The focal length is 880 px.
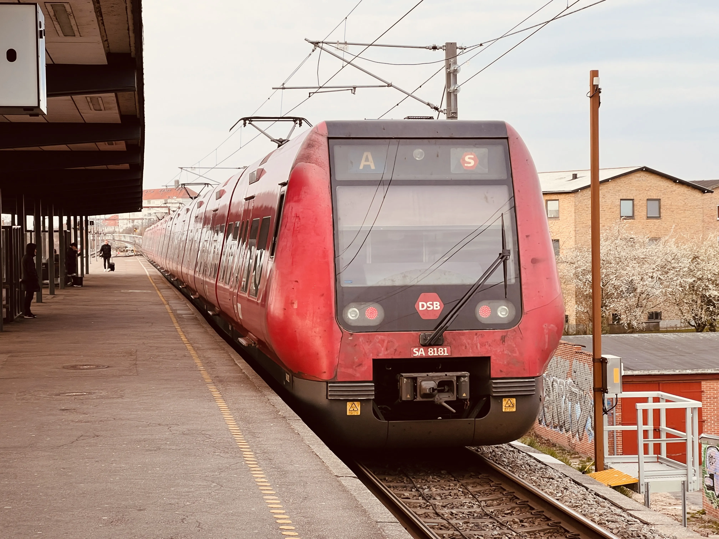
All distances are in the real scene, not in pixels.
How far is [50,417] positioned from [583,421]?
19.4 m

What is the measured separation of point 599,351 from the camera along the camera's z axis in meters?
13.4

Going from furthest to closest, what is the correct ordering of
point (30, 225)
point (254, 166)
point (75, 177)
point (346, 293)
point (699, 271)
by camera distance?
point (30, 225) → point (699, 271) → point (75, 177) → point (254, 166) → point (346, 293)

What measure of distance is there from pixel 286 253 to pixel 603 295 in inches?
1737

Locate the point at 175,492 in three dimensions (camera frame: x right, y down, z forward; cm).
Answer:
(-117, 141, 558)

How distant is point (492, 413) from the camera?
7.62m

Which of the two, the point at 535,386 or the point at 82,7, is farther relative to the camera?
the point at 82,7

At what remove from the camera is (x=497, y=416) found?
7.64 m

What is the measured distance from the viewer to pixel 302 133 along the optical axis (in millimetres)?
8516

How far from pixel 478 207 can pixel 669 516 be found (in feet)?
42.2

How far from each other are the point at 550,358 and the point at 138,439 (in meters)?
3.64

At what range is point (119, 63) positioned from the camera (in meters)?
12.0

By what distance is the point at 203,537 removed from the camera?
15.4ft

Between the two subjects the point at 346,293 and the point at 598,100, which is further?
the point at 598,100

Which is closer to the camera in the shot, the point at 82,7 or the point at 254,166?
the point at 82,7

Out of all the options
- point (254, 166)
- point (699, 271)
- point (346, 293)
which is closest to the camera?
point (346, 293)

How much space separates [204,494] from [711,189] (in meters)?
57.6

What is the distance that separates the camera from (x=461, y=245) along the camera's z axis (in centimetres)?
792

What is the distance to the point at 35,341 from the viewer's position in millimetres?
14883

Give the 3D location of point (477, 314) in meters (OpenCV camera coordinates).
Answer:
(1.03, 0.39, 7.73)

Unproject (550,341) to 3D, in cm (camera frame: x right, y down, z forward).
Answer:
(170, 64, 785)

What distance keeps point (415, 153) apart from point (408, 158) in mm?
82

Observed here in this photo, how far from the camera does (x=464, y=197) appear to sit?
8.06 m
